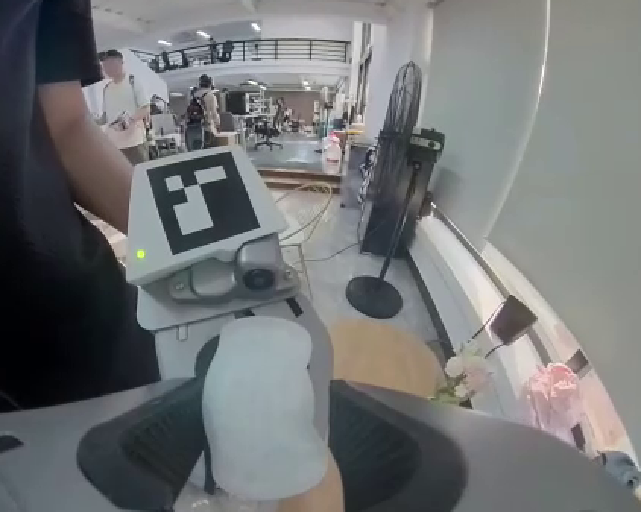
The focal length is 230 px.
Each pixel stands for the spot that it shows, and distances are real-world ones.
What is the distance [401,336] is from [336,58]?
248.18 inches

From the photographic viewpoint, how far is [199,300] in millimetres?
118

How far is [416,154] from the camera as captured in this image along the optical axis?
1.171 meters

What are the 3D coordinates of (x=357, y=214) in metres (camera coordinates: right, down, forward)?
(0.482, -0.524, 2.976)

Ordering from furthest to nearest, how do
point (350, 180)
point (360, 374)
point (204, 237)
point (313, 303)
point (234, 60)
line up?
point (234, 60) > point (350, 180) > point (313, 303) > point (360, 374) > point (204, 237)

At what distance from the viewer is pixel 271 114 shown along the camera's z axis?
4819 millimetres

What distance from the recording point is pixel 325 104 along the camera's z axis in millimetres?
4921

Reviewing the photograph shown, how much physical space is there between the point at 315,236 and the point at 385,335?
1622 millimetres

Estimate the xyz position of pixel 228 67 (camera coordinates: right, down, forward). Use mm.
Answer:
(-1928, -4500, 4272)

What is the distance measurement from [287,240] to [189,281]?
1.132 metres

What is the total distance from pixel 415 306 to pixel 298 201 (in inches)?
81.24

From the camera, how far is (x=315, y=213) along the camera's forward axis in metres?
2.860

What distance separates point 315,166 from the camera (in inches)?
157.59

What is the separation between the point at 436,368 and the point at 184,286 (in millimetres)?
888

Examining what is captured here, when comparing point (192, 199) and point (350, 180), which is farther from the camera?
point (350, 180)

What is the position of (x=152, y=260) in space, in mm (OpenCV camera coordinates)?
(-83, 2, 95)

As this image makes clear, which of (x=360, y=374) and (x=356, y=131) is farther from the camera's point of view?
(x=356, y=131)

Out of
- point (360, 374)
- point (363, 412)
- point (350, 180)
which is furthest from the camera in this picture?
point (350, 180)

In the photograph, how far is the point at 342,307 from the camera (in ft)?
5.169

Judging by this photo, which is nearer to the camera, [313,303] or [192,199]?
[192,199]

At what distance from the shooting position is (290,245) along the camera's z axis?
1237 mm

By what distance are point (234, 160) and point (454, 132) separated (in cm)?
229.6

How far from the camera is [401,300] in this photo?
1.674 meters
